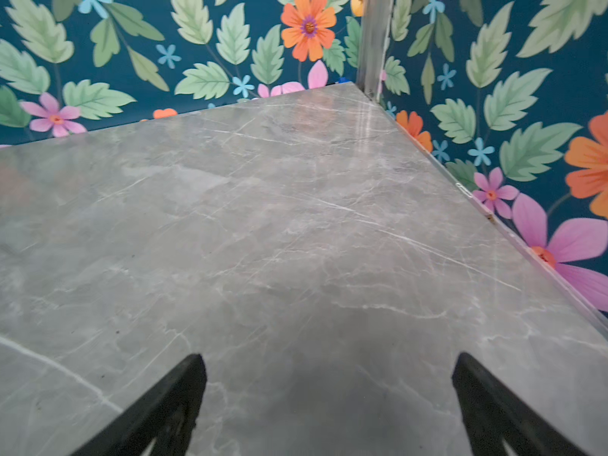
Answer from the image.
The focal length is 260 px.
What's the distance to point column 46, row 108 from the camera position?

36.9 cm.

What's the distance to point column 302, row 346 from the camera position?

17.8 cm.

What's the distance to point column 186, row 150 from the camera position?

32.7 cm.

What's the distance to point column 147, row 193 from the camera position?

28.3 cm.

What's the distance to point column 464, row 138 from the camera position?

31.0 cm.

